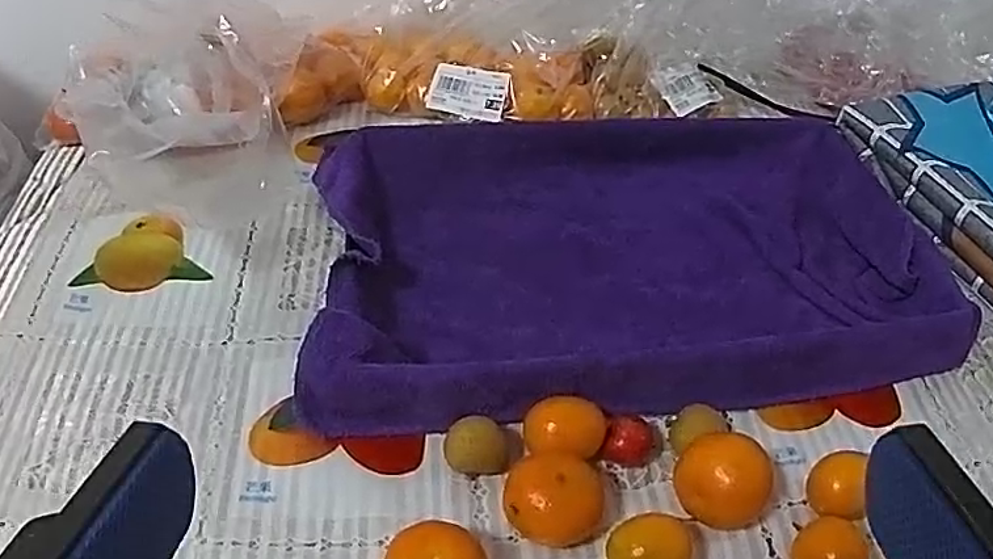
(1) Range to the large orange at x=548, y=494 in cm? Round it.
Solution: 31 cm
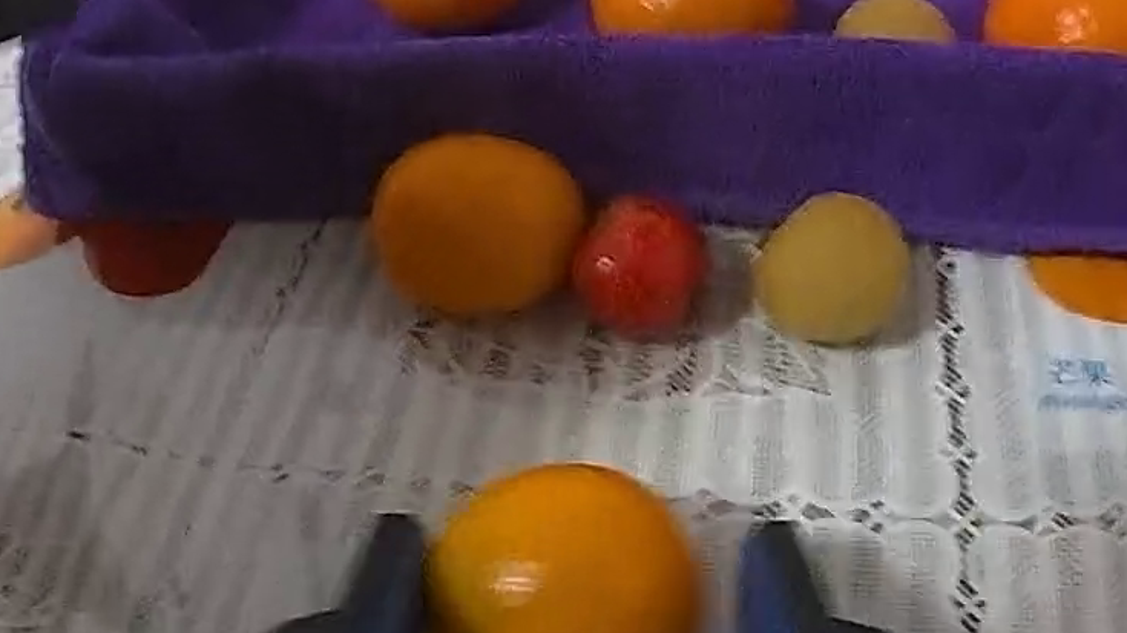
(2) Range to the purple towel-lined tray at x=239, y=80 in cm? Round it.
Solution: 17 cm
